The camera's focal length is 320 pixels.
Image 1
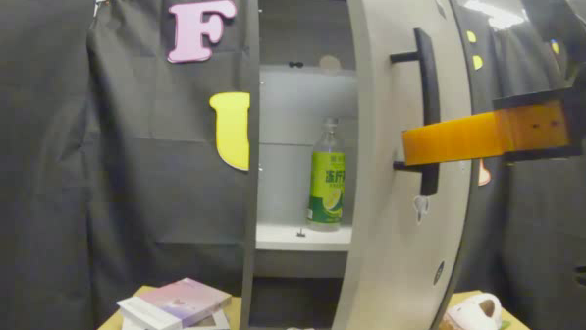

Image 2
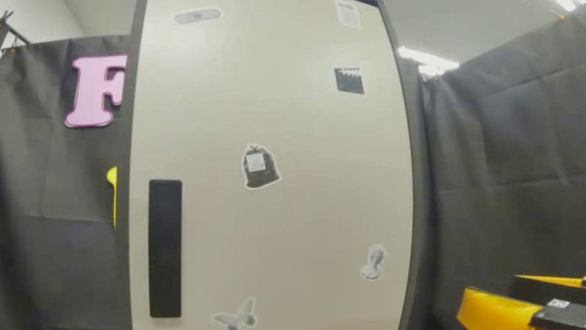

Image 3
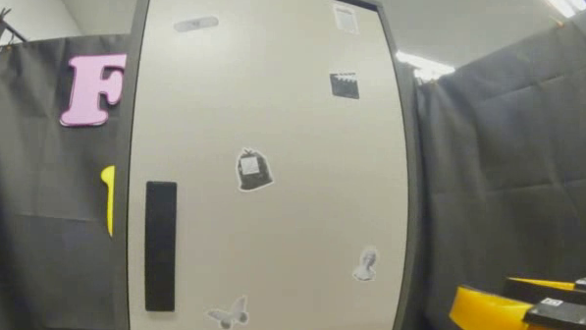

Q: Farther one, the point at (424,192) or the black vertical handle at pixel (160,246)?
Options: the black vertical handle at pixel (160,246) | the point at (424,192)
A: the point at (424,192)
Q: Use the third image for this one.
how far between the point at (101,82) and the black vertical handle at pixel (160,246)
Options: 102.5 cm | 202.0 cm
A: 102.5 cm
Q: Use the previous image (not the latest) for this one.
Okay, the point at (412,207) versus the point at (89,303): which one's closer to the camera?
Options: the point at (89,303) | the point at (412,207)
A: the point at (412,207)
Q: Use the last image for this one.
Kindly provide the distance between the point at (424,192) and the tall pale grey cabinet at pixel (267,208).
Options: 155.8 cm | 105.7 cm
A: 105.7 cm
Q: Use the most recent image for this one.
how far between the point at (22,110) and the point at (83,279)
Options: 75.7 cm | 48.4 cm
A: 75.7 cm
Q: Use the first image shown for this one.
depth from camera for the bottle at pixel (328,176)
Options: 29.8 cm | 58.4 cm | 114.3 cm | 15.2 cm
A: 58.4 cm
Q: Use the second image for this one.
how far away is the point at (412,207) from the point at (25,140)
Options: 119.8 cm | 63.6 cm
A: 119.8 cm
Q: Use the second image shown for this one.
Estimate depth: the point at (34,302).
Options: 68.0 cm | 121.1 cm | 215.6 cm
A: 68.0 cm
